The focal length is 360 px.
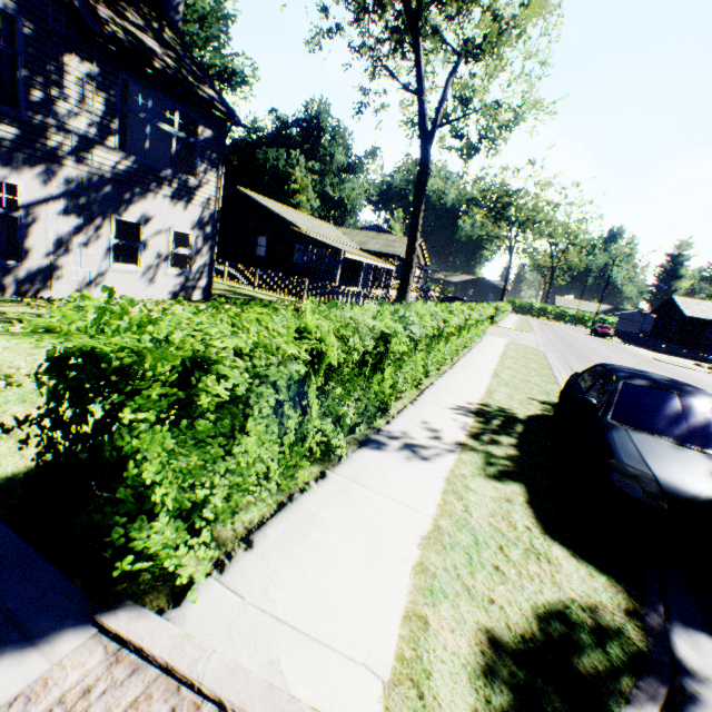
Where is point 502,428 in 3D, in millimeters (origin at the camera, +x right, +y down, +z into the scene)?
(2628, 1309, 6395)

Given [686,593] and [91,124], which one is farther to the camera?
[91,124]

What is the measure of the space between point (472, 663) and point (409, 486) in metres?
1.85

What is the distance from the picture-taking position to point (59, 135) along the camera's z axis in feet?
29.9

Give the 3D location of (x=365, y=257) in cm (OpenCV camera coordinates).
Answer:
(72, -752, 2720)

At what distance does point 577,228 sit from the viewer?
79.1m

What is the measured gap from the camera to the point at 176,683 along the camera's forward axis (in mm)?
1904

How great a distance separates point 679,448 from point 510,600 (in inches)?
113

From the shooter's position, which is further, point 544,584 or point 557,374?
point 557,374

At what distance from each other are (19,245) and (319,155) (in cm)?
6465

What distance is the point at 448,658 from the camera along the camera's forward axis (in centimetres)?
224

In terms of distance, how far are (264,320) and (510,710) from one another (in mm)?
2759

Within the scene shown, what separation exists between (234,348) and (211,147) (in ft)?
45.6

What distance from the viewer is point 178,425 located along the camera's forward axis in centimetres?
220

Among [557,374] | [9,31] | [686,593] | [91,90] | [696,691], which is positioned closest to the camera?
[696,691]

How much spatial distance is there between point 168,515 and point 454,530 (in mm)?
2546

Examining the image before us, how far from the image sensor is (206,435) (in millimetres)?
2352

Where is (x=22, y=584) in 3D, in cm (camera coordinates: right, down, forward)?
(-211, 145, 226)

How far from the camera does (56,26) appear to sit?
8516mm

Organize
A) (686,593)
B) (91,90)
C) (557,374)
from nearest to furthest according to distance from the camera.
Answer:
(686,593)
(91,90)
(557,374)

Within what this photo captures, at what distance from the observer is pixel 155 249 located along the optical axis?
12219 mm

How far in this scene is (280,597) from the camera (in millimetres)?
2426

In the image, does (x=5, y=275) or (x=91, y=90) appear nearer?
(x=5, y=275)
